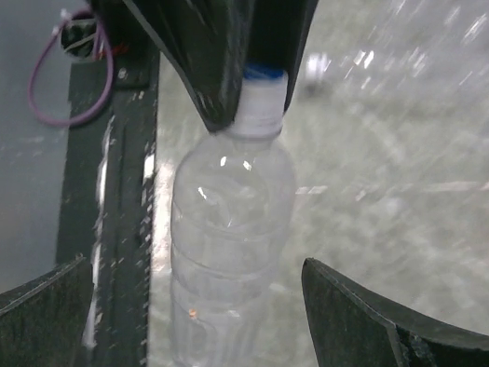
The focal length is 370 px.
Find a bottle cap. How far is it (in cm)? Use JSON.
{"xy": [261, 109], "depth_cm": 14.6}
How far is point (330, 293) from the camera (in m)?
0.114
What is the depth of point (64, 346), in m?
0.122
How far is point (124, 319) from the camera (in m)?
0.422
